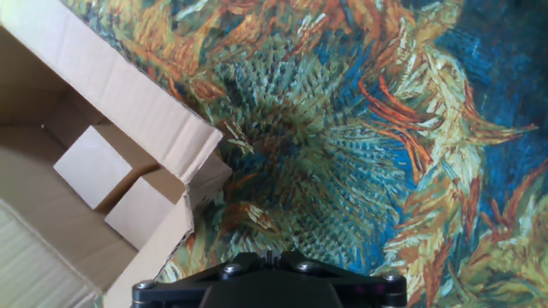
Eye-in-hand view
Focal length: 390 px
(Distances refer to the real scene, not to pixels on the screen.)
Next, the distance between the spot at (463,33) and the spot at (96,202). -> roughly 40.6 centimetres
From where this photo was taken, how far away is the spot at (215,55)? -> roughly 42.9 centimetres
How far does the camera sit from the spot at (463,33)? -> roughly 40.1 centimetres
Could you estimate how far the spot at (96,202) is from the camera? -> roughly 37.7 centimetres
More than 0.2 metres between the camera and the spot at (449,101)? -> yes
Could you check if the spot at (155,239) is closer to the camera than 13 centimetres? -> no
